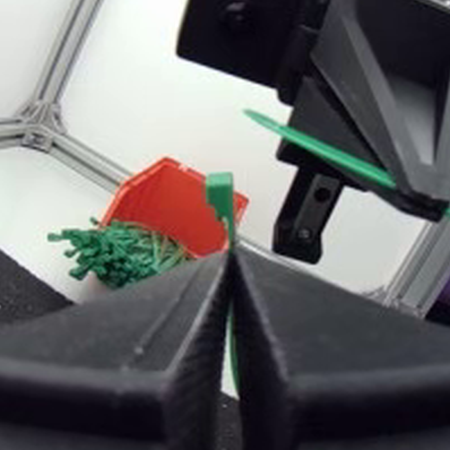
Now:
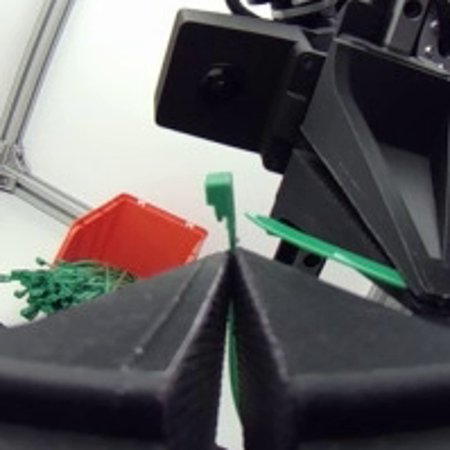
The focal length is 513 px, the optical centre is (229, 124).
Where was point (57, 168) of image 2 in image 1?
[95, 130]
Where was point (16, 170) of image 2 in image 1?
[53, 130]
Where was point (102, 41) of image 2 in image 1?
[147, 5]
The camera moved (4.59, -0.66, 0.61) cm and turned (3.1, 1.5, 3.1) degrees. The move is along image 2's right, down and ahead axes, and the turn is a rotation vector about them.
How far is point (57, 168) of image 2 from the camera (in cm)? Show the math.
In image 1: (95, 130)
Lens distortion: too large to triangulate
Depth ≈ 90.6 cm
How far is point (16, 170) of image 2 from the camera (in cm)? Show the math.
In image 1: (53, 130)
Lens distortion: too large to triangulate
Depth ≈ 88.7 cm
